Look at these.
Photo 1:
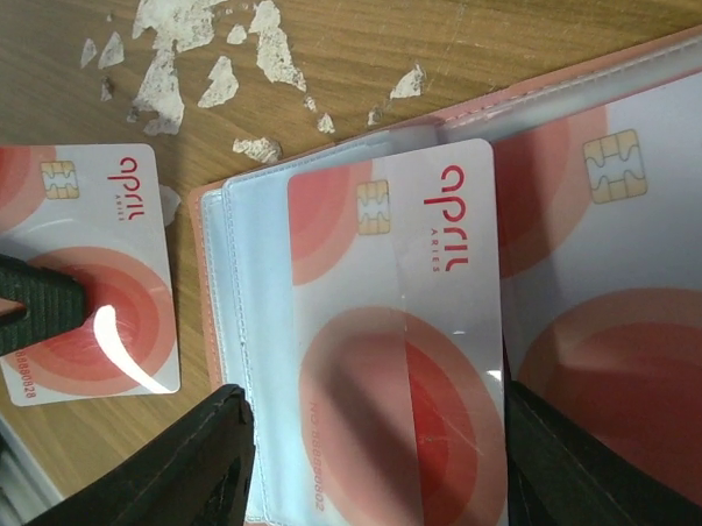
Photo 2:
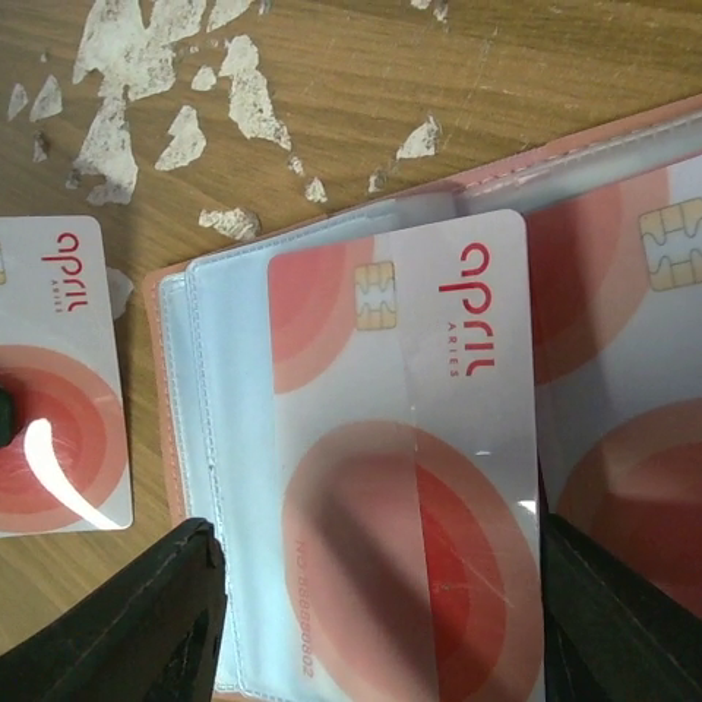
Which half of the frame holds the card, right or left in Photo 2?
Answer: left
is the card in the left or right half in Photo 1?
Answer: left
